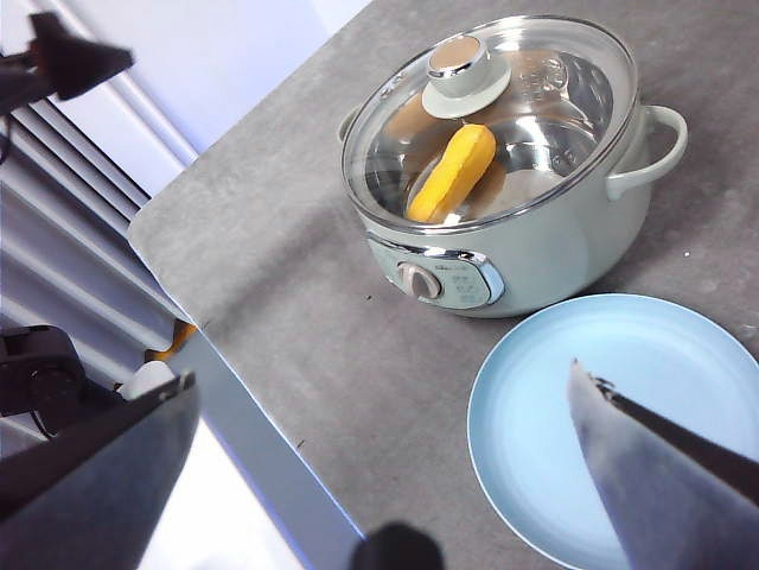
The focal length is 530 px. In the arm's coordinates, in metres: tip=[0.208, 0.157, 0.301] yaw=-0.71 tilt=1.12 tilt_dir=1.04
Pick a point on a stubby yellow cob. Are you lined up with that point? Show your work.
Stubby yellow cob: pixel (451, 175)
Where the gripper would land, going straight down: below the image
Gap right in the image ≈ -0.009 m
Gap up in the image ≈ 0.321 m
Image right, in the arm's axes = (cos(yaw), sin(yaw)) = (cos(-0.71), sin(-0.71)) = (0.758, -0.652)
Image up, in the arm's axes = (-sin(yaw), cos(yaw)) = (0.652, 0.758)
Move = gap right × image right + gap up × image up = -0.009 × (0.758, -0.652) + 0.321 × (0.652, 0.758) = (0.202, 0.249) m
New position = tip + move = (0.208, 0.157) + (0.202, 0.249) = (0.410, 0.406) m
Length of the move = √(0.202² + 0.249²) = 0.321 m
Lined up (within 0.02 m)? 0.321 ≥ 0.02, so no
